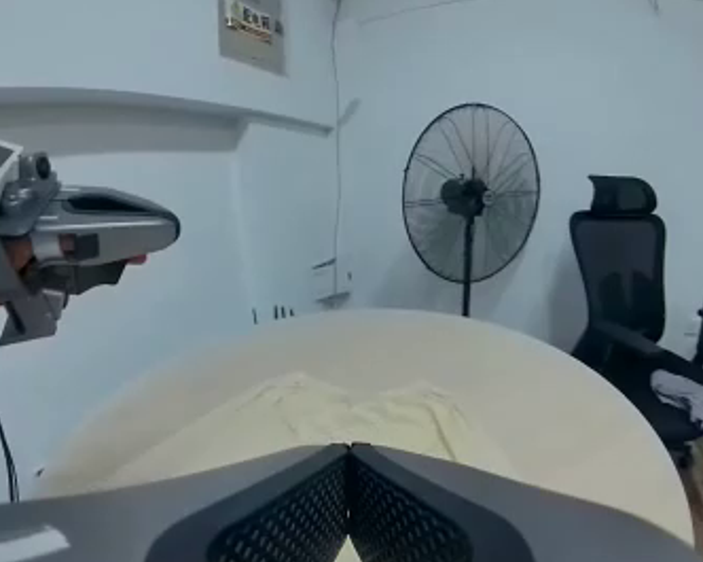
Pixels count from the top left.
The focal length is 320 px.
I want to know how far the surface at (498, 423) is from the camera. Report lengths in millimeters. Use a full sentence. The surface at (498, 423) appears at a camera distance of 434 mm.
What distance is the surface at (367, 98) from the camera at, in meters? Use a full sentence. The surface at (367, 98) lies at roughly 1.65 m from the camera.
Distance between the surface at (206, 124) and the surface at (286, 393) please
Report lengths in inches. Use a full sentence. Measured point to point, the surface at (206, 124) and the surface at (286, 393) are 45 in apart.
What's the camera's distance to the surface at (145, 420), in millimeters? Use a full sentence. In camera coordinates, the surface at (145, 420) has a depth of 489 mm.
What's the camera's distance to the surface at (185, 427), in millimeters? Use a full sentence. In this image, the depth of the surface at (185, 427) is roughly 469 mm.
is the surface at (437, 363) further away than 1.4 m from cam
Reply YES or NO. NO.
